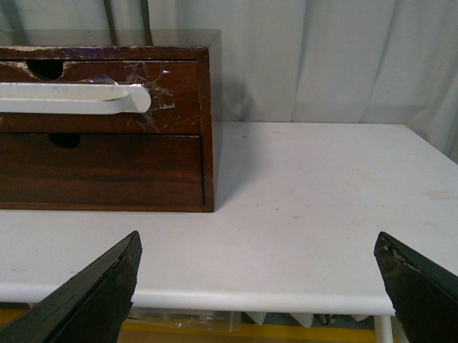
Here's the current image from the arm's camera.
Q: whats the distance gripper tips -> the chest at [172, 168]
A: 26.7 cm.
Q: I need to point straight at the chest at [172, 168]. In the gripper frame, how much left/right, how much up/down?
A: Left: 8.0 cm, then down: 10.0 cm.
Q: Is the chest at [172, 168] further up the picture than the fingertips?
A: Yes.
